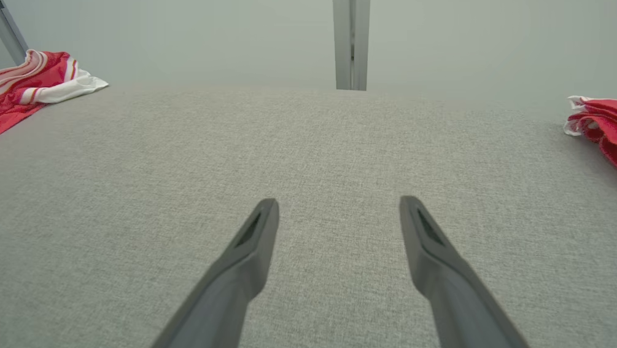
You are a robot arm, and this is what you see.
(1) i need the depth for pixel (442, 273)
I need it in cm. Tell me briefly.
Solution: Somewhere near 7.1 centimetres.
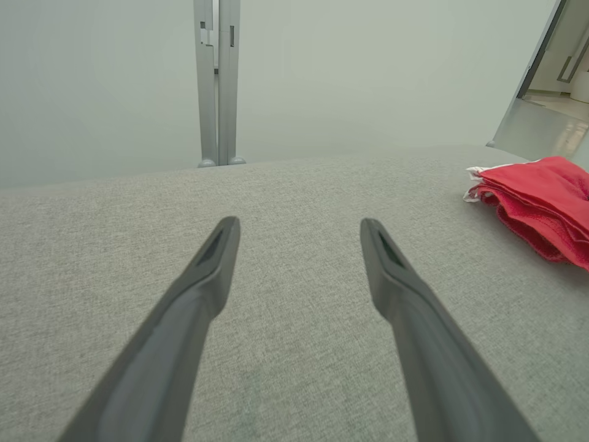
(2) i need the depth for the grey metal post at (217, 80)
I need it in cm. Tell me briefly.
Solution: Somewhere near 57.7 centimetres.
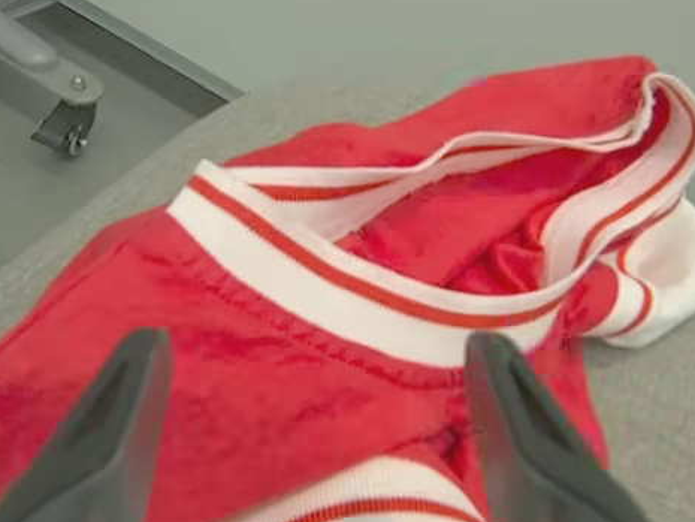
(3) i need the depth for pixel (392, 201)
I need it in cm. Tell me briefly.
Solution: Somewhere near 21.9 centimetres.
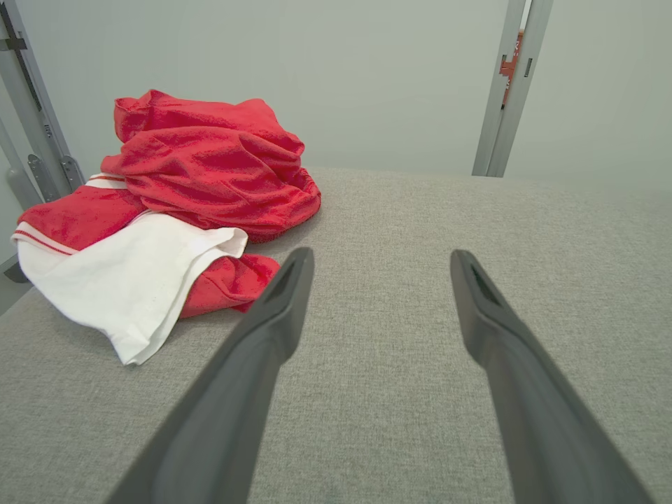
(4) i need the depth for the garment at (186, 190)
I need it in cm. Tell me briefly.
Solution: Somewhere near 26.4 centimetres.
